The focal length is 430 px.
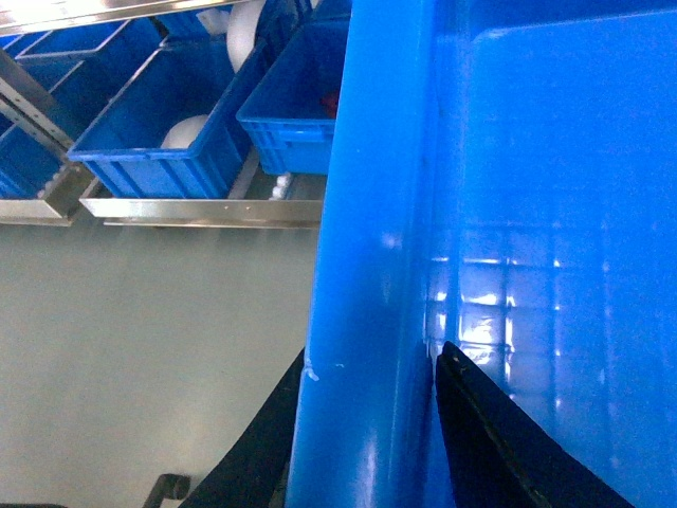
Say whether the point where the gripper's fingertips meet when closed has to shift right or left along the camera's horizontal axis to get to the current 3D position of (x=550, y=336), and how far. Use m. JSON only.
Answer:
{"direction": "right", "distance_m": 0.086}

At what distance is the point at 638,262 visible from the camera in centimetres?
20.3

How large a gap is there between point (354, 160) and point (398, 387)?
0.039 meters

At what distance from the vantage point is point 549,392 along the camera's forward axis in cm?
19.0

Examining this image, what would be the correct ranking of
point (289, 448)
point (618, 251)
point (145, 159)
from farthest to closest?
1. point (145, 159)
2. point (618, 251)
3. point (289, 448)

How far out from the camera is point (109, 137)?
3.405ft

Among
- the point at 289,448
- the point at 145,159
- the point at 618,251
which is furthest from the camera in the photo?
the point at 145,159

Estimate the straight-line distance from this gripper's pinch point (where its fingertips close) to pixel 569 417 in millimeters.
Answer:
131

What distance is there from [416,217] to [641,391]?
17.4 cm

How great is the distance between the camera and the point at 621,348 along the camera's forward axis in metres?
0.191

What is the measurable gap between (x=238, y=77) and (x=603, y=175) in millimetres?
827

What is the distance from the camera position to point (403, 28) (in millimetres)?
80

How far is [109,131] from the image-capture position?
1.037m

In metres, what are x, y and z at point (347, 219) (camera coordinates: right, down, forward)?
(0.000, -0.007, 0.071)

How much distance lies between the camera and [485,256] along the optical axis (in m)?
0.219

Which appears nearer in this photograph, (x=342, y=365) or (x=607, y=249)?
(x=342, y=365)

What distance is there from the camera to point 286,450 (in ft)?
0.221

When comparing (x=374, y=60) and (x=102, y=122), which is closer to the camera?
(x=374, y=60)

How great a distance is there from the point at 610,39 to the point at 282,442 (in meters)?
0.289

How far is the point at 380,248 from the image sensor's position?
0.233 feet

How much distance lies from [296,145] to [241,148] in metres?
0.166

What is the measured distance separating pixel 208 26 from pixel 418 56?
1.343 metres

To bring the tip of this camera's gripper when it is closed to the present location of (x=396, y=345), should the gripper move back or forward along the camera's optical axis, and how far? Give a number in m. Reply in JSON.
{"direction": "back", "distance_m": 0.028}

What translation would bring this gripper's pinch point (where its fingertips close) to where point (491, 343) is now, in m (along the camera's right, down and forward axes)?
(0.060, 0.015, 0.102)

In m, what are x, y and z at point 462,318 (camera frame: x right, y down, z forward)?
(0.057, 0.027, 0.209)

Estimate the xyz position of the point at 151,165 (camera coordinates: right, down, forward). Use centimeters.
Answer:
(-43.6, -21.9, 95.4)

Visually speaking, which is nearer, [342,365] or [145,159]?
[342,365]
